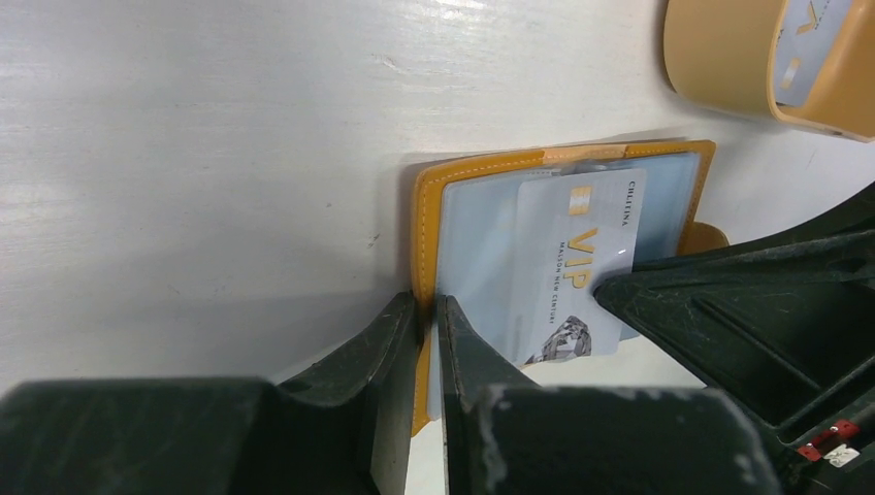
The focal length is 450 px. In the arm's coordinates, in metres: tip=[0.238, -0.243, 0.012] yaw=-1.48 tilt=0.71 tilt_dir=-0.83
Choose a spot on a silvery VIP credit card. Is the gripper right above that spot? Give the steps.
Silvery VIP credit card: at (578, 210)
Where the gripper would land: (418, 293)
Offset right in the image ≈ 0.062 m
Offset up in the image ≈ 0.019 m
Image right, in the arm's axes = (cos(yaw), sin(yaw)) = (cos(-1.48), sin(-1.48)) = (0.091, -0.996)
Image up, in the arm's axes = (-sin(yaw), cos(yaw)) = (0.996, 0.091)
Move = offset right × image right + offset up × image up = 0.062 × (0.091, -0.996) + 0.019 × (0.996, 0.091) = (0.025, -0.060) m
Target = tip + move = (0.238, -0.243) + (0.025, -0.060) = (0.263, -0.303) m
Distance to move = √(0.025² + (-0.060)²) = 0.065 m
Lined up (within 0.02 m)? 0.065 ≥ 0.02, so no
